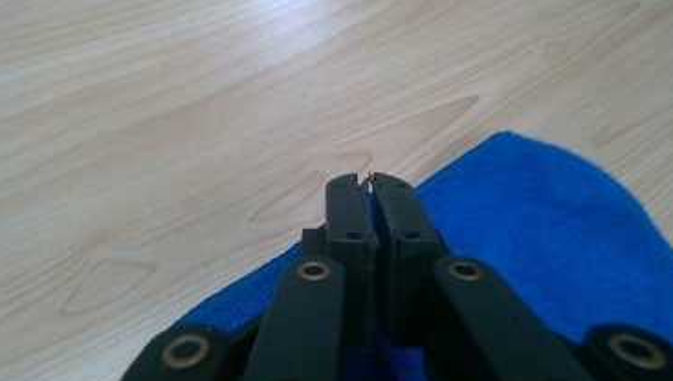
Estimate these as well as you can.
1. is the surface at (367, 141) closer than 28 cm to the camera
yes
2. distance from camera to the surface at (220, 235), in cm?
14.9 cm
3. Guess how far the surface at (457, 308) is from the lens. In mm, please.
63 mm
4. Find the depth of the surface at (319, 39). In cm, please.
21.1 cm
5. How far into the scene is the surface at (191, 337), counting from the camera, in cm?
6.0 cm
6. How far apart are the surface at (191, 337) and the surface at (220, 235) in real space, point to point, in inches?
3.6 in
